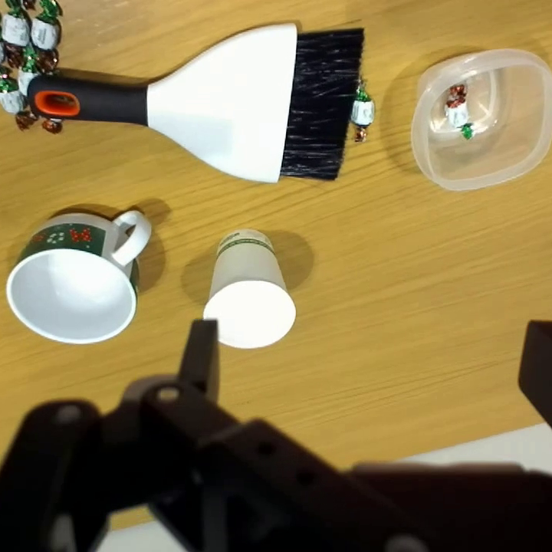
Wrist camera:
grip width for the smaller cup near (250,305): 8 cm
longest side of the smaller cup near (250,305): 12 cm
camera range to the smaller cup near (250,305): 54 cm
